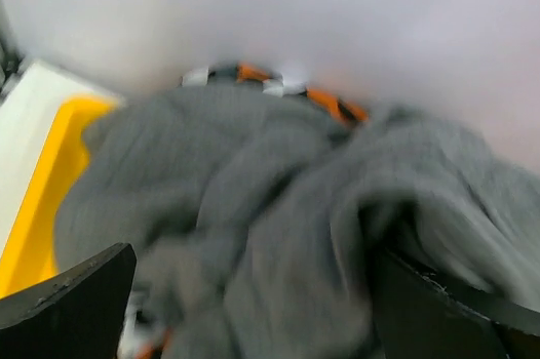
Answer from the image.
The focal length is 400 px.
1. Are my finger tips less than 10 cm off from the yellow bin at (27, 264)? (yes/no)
no
